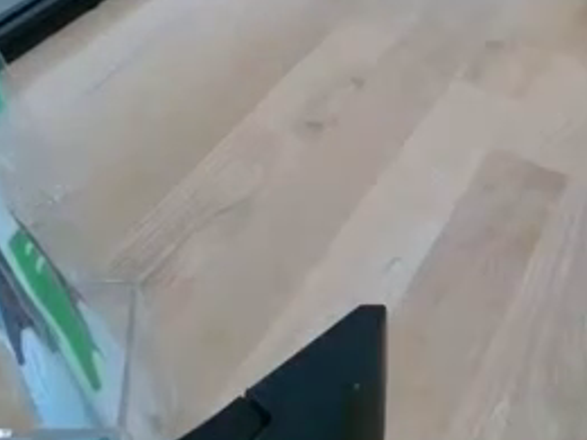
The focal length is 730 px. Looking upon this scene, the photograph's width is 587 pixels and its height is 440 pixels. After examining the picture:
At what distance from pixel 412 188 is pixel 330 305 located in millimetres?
87

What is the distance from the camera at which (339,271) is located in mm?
364

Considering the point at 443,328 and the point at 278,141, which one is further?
the point at 278,141

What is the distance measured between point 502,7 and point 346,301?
277 millimetres

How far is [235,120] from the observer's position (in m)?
0.445

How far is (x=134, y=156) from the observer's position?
1.413 ft

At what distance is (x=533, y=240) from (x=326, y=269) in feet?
0.355

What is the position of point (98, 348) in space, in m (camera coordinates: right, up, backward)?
(-0.064, -0.043, -0.261)

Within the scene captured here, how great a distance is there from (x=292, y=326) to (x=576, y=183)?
17.7 cm

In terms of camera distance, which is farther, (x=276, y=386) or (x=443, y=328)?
(x=443, y=328)

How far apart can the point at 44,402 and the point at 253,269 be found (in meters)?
0.132

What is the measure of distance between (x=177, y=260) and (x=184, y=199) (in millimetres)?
41

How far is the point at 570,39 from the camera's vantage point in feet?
1.569

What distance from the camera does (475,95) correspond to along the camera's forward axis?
44.6 cm

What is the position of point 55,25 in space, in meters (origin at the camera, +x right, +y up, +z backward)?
(-0.155, 0.129, -0.513)

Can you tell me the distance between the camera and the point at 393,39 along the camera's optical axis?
490mm

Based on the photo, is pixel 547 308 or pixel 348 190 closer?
pixel 547 308

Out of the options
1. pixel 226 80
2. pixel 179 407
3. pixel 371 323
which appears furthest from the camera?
pixel 226 80

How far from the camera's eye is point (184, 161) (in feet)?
1.394

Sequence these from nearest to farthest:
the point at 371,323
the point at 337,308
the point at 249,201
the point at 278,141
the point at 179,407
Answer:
the point at 371,323 → the point at 179,407 → the point at 337,308 → the point at 249,201 → the point at 278,141

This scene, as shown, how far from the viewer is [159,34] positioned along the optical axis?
508 millimetres

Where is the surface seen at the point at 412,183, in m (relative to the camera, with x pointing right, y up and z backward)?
(0.066, 0.020, -0.399)

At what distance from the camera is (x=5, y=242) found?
23.0cm
